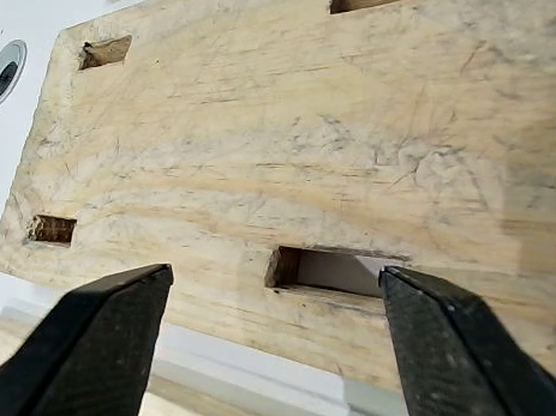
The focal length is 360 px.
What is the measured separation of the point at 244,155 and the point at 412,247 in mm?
67

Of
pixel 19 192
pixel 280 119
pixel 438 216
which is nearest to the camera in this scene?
pixel 438 216

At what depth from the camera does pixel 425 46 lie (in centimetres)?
11.4

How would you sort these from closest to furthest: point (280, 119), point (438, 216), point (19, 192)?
point (438, 216) < point (280, 119) < point (19, 192)

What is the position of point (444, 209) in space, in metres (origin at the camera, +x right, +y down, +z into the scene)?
(0.045, 0.000, 0.097)

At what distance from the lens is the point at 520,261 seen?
86mm

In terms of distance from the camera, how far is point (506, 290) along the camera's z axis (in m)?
0.086

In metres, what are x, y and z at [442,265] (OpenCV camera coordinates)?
(0.043, 0.015, 0.093)

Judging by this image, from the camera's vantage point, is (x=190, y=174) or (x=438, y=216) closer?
(x=438, y=216)

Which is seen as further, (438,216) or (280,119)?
(280,119)

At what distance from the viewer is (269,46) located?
0.470 ft

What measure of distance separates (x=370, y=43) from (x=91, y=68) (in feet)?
0.463

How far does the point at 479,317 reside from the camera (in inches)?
2.44

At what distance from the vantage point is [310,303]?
0.347 ft

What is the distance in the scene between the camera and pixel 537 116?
0.309 feet

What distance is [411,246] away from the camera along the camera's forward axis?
0.098 m

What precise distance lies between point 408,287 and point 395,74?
0.068 metres

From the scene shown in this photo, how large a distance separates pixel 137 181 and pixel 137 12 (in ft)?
0.276

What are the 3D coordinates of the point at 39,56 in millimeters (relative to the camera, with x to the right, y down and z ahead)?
(-173, -108, 285)

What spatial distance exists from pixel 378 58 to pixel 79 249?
135 millimetres

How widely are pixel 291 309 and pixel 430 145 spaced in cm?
6.2

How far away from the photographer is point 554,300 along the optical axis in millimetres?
81
